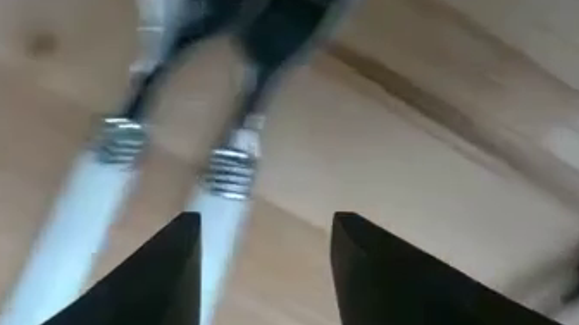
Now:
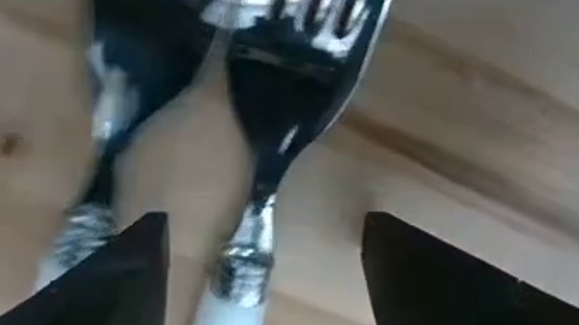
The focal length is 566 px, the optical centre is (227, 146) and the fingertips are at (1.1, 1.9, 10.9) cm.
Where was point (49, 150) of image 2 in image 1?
[76, 52]
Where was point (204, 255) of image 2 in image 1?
[197, 156]
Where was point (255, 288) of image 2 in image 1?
[242, 187]
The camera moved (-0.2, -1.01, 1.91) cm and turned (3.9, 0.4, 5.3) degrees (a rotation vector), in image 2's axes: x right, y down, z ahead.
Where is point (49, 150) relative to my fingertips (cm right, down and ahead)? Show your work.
Same point in image 1: (76, 52)
Lens distortion: small
With the camera's turn undone = (76, 52) rotated by (-3.9, -0.4, -5.3) degrees = (67, 105)
Parallax in y = 105 - 150 = -45 px
Pixels from centre = 105 - 146 = -41 px
Depth = (focal length * move down - pixels from centre * move ahead) / parallax = (566 * (-1.01) - (-41) * 1.91) / (-45) = (-571.66 - (-78.31)) / (-45) = -493.35 / (-45) = 11.0 cm
Right of the camera = (x - centre x) * depth / focal length = (49 - 227) * 11.0 / 566 = -3.5 cm
Down from the camera = (y - centre y) * depth / focal length = (150 - 146) * 11.0 / 566 = 0.1 cm
From the fingertips = (right, down, depth) - fingertips = (-3.5, 0.1, 11.0) - (1.1, 1.9, 10.9) = (-4.6, -1.8, 0.1) cm
Would closing now pinch that exact spot? maybe
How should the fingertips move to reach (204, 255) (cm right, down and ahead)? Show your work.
Same point in image 1: (197, 156)
Lens distortion: small
With the camera's turn undone = (197, 156) rotated by (-3.9, -0.4, -5.3) degrees = (196, 198)
Parallax in y = 198 - 255 = -57 px
Pixels from centre = 198 - 146 = 52 px
Depth = (focal length * move down - pixels from centre * move ahead) / parallax = (566 * (-1.01) - 52 * 1.91) / (-57) = (-571.66 - 99.32) / (-57) = -670.98 / (-57) = 11.8 cm
Right of the camera = (x - centre x) * depth / focal length = (204 - 227) * 11.8 / 566 = -0.5 cm
Down from the camera = (y - centre y) * depth / focal length = (255 - 146) * 11.8 / 566 = 2.3 cm
From the fingertips = (right, down, depth) - fingertips = (-0.5, 2.3, 11.8) - (1.1, 1.9, 10.9) = (-1.6, 0.4, 0.9) cm
Would closing now pinch that exact spot? maybe
